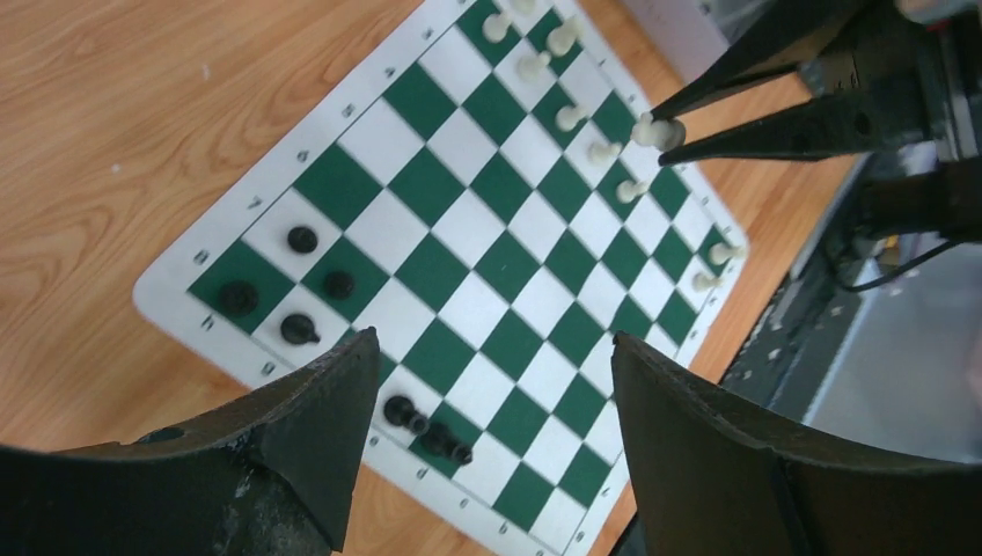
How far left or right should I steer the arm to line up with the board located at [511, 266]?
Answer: 0.009 m right
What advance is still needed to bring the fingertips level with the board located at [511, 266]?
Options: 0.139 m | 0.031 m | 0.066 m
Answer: 0.139 m
